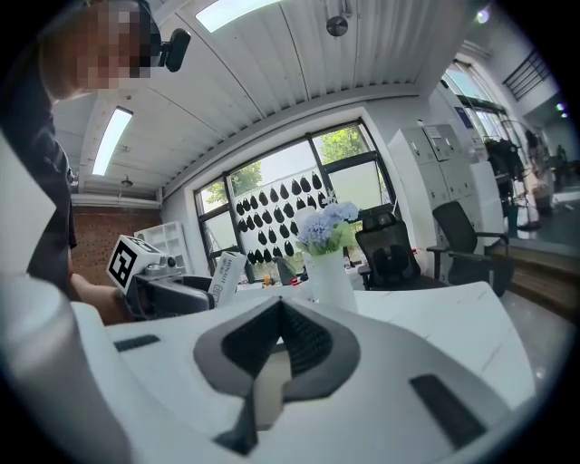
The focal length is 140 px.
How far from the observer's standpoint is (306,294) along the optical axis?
1589 mm

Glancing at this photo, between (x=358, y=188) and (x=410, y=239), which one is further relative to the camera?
(x=358, y=188)

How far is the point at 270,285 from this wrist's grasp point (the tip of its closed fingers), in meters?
2.093

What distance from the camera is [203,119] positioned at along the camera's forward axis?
4.546 feet

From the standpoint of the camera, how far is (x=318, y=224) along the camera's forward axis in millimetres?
235

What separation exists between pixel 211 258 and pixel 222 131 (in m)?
2.410

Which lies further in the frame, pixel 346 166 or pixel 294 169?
pixel 294 169

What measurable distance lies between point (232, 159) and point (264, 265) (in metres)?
1.949

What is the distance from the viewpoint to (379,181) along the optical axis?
178.9 centimetres

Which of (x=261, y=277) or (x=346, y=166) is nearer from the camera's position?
(x=346, y=166)

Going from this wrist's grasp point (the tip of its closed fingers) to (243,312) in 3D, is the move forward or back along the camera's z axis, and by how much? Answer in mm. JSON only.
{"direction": "back", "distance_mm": 23}

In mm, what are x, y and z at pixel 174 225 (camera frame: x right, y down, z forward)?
(-2147, -124, 2246)

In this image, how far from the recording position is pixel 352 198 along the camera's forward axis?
1.920 metres

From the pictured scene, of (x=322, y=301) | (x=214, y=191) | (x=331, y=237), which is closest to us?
(x=331, y=237)

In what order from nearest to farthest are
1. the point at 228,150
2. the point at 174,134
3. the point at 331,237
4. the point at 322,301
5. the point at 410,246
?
the point at 331,237 → the point at 322,301 → the point at 410,246 → the point at 174,134 → the point at 228,150

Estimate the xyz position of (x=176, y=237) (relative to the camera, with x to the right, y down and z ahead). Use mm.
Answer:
(-2102, 123, 2249)

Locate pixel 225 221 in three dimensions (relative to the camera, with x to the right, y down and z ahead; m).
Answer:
(-1.175, -0.196, 2.572)

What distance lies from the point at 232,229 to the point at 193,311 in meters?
2.581

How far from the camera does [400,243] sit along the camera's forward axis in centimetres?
102.7

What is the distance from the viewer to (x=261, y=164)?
230.3 cm

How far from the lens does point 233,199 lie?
2.464m

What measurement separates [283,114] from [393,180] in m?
1.853

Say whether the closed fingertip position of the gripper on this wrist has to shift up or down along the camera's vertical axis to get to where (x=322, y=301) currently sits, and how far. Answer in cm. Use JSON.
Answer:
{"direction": "down", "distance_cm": 10.5}

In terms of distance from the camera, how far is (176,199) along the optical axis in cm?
252.8

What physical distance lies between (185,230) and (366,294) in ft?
10.293

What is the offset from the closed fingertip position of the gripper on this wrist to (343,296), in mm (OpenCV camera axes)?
(132, 86, 155)

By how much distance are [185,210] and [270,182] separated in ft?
6.115
